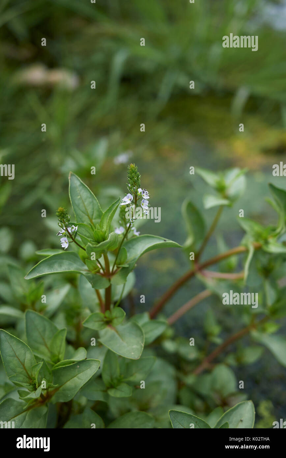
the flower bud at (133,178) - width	0.6 centimetres
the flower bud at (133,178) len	1.4 centimetres
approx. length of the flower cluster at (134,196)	3.2 centimetres
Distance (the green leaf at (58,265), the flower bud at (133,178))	6.4 centimetres
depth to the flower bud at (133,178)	22.2 centimetres
